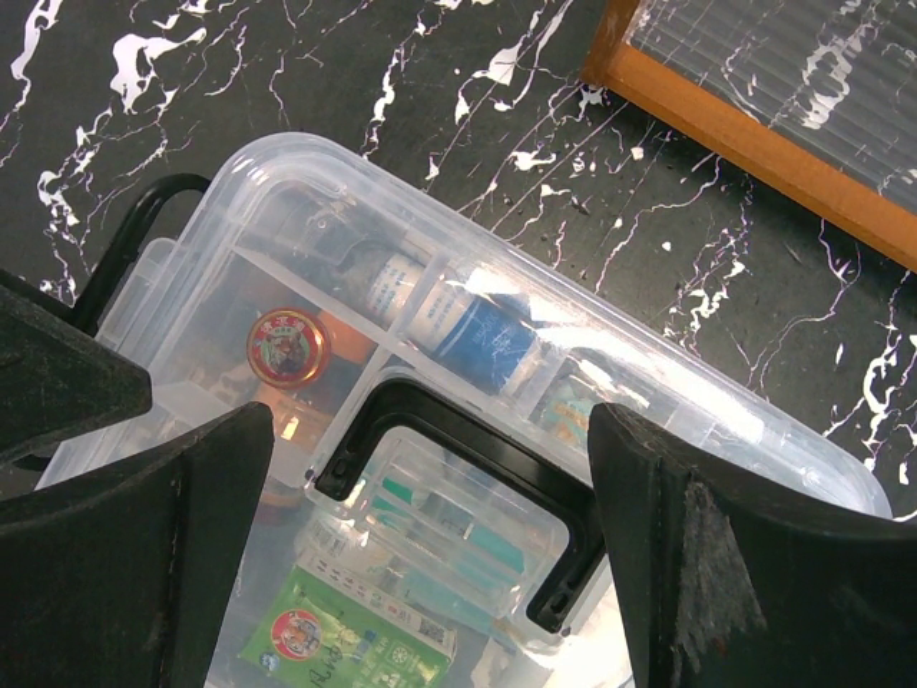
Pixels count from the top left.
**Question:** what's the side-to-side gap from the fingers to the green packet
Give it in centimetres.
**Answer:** Left 2.9 cm.

